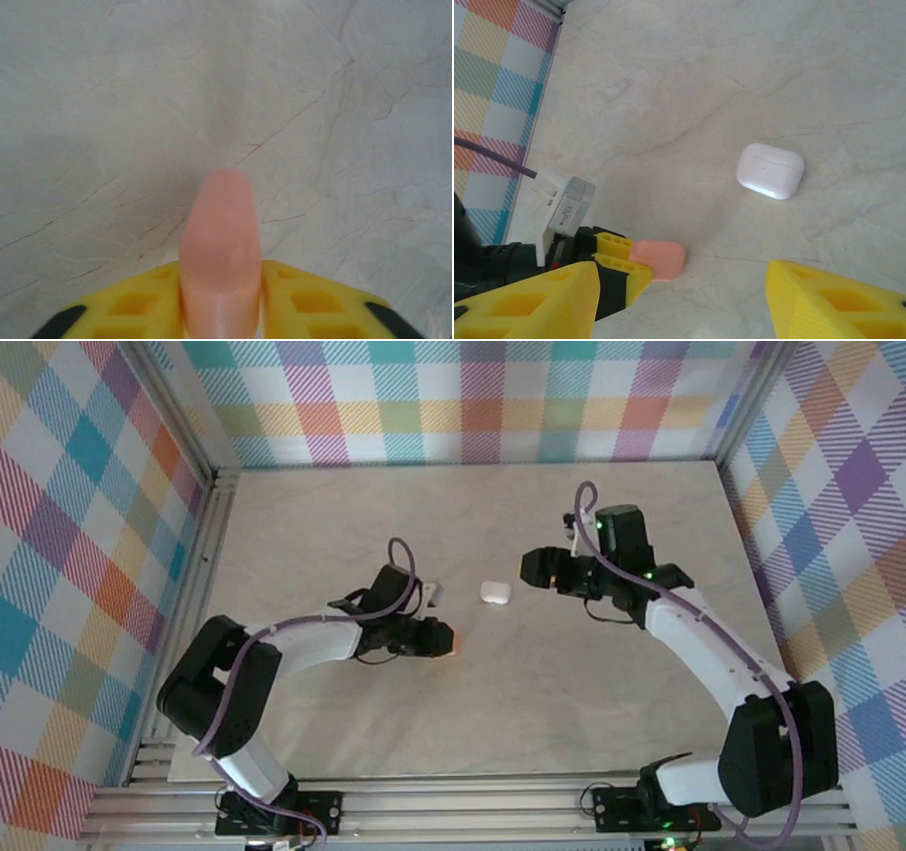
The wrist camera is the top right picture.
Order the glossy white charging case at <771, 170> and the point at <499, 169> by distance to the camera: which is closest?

glossy white charging case at <771, 170>

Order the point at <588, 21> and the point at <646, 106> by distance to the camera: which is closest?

point at <646, 106>

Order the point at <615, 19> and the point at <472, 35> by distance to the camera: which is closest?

point at <615, 19>

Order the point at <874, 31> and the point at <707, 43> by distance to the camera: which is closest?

point at <874, 31>

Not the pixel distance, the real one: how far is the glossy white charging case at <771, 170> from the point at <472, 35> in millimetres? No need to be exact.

726

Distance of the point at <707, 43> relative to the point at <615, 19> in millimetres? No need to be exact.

248

